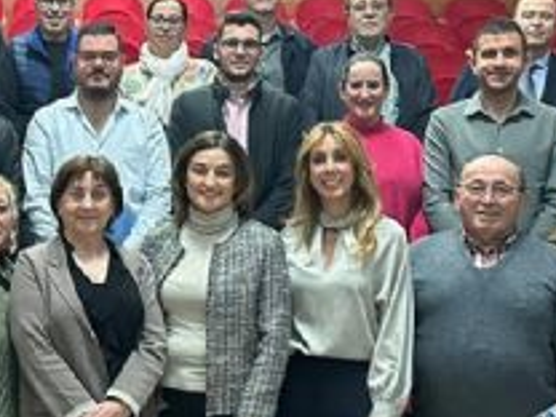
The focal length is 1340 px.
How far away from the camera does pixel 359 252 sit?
2971mm

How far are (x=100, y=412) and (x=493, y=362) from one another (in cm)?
84

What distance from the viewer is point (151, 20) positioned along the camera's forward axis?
13.9ft

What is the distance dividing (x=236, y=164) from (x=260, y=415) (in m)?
0.55

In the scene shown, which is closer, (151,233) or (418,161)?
(151,233)

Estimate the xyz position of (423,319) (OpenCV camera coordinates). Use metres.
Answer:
(0.31, 0.24, 3.03)

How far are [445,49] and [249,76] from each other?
2.90m

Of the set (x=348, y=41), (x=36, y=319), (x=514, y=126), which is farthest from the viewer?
(x=348, y=41)

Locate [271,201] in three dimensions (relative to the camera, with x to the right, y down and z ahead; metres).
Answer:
(-0.02, -0.02, 3.43)

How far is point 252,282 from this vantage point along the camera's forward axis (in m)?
2.89

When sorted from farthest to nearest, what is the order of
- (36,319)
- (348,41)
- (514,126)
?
(348,41) → (514,126) → (36,319)

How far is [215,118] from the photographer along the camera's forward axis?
11.8 feet

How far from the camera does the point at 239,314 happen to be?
9.42 ft

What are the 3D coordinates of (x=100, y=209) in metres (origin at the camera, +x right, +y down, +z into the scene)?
(-0.37, 0.00, 2.83)

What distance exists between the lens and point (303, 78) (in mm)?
4457

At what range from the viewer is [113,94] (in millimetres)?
3477

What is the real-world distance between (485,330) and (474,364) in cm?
8

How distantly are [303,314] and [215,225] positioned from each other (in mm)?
268

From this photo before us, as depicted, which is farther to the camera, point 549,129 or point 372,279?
point 549,129

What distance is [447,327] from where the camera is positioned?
2.99m

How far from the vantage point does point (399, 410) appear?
114 inches

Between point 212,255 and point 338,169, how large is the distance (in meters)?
0.33
